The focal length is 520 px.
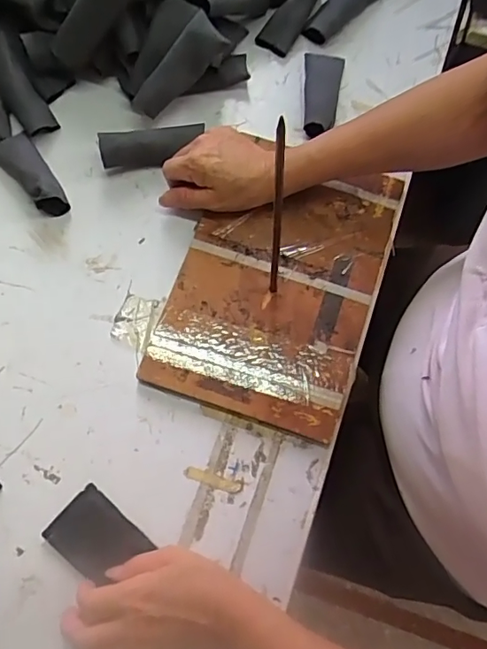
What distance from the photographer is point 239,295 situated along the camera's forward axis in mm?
481

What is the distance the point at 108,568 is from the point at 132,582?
4.7 cm

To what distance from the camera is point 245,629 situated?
36.5 cm

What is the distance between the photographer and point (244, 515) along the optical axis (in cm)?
43.5

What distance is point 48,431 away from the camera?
0.457 meters

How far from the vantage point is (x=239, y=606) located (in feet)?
1.223

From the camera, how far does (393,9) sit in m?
0.593

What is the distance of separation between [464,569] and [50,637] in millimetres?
345

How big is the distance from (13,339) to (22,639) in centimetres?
24.9

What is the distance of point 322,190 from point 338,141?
2.29 inches

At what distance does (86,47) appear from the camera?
0.524 m

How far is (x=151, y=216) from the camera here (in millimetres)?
518

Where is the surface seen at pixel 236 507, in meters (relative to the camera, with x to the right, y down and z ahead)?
(-0.006, 0.155, 0.437)

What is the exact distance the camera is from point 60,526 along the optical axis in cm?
42.9

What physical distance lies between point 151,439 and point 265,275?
0.597 feet

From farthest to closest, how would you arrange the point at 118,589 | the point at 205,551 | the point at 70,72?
1. the point at 70,72
2. the point at 205,551
3. the point at 118,589

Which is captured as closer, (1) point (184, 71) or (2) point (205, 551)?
(2) point (205, 551)

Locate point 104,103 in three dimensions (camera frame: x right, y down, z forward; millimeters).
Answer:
(-150, -239, 557)

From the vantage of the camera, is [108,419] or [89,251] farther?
[89,251]

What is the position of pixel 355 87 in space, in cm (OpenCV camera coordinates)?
(12.1, -25.5, 55.9)

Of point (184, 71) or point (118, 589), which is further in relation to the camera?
point (184, 71)

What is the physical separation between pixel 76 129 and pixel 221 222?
195mm

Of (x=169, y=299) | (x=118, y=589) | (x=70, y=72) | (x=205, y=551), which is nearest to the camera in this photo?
(x=118, y=589)
